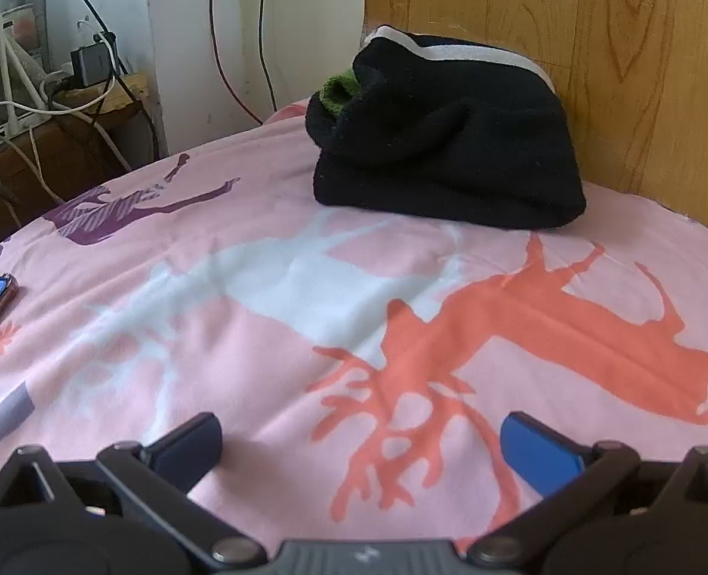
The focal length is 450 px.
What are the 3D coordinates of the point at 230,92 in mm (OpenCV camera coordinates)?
(-179, -284, 589)

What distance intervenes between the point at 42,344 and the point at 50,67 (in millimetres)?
690

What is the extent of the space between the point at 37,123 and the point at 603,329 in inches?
33.98

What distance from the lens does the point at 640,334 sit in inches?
9.21

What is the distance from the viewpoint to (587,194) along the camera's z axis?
36.8cm

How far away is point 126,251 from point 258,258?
0.118 meters

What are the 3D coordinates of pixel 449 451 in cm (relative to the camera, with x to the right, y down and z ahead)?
(4.1, 7.0, 18.0)

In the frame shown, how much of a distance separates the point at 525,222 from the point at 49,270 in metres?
0.382

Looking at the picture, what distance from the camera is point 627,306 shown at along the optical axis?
10.03 inches

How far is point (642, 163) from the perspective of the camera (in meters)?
0.351

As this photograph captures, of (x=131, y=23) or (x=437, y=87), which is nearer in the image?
(x=437, y=87)

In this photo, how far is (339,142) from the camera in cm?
30.9

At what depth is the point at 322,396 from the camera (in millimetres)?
210

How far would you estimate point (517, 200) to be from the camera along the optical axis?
302 mm

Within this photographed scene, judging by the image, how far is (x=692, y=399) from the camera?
195 mm

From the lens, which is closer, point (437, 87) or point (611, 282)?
point (611, 282)

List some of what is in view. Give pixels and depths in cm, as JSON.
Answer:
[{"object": "pink sheet", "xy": [295, 290], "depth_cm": 27.5}, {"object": "wooden headboard", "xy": [653, 53], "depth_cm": 28.5}, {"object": "charger", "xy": [91, 62], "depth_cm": 51.3}, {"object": "black garment", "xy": [445, 142], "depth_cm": 31.8}]

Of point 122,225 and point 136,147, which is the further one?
point 136,147
